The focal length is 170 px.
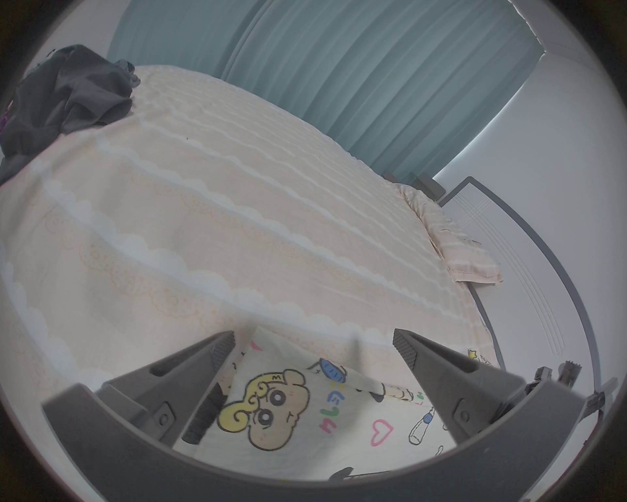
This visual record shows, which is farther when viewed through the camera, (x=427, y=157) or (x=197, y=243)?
(x=427, y=157)

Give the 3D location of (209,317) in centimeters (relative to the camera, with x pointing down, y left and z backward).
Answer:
(3.7, 5.8, -8.2)

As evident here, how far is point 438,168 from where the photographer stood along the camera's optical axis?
1.128m

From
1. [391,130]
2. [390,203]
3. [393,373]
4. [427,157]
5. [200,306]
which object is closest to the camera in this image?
[200,306]

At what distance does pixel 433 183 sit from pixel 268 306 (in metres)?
1.503

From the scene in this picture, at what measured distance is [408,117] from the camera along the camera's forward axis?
0.892 m

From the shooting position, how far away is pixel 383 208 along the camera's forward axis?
447 millimetres

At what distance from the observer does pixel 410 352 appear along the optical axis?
0.240 feet

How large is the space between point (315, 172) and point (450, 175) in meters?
1.339

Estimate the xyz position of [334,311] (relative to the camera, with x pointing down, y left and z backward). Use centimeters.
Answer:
(5.0, -1.8, -13.5)

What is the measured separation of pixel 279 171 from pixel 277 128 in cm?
27.4

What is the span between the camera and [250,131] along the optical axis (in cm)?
28.1

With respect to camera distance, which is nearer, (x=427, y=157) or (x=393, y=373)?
(x=393, y=373)

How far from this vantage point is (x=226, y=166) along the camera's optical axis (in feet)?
0.562

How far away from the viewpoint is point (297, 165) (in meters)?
0.287

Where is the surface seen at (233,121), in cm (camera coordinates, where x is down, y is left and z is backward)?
(-26.0, 16.0, -26.9)

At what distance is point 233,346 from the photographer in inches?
3.14

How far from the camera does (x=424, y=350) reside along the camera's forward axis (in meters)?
0.061

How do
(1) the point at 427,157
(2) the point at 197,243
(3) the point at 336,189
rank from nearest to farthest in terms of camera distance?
1. (2) the point at 197,243
2. (3) the point at 336,189
3. (1) the point at 427,157

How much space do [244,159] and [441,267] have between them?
1.909 feet

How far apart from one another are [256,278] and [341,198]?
0.236 metres

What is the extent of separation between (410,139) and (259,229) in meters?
1.433
